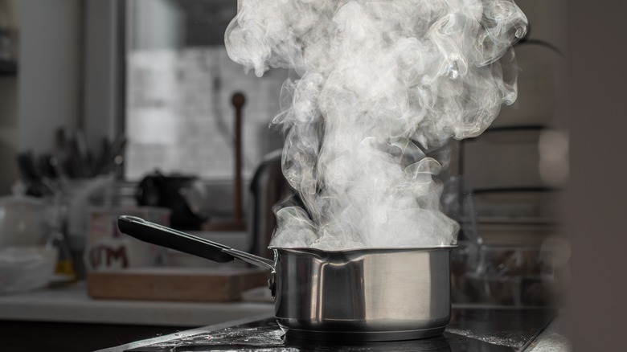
Comparing how far the black pot handle at x=186, y=243 and the wooden cutting board at x=175, y=283 are from the camera, the farther is the wooden cutting board.
The actual length of the stainless steel saucepan at x=338, y=286 is close to 31 cm.
Between the wooden post at x=238, y=173 and the pot rim at x=366, y=249, the one closer to the camera is the pot rim.
Based on the photo, the length of the pot rim at x=366, y=249 is estimated at 17 cm.
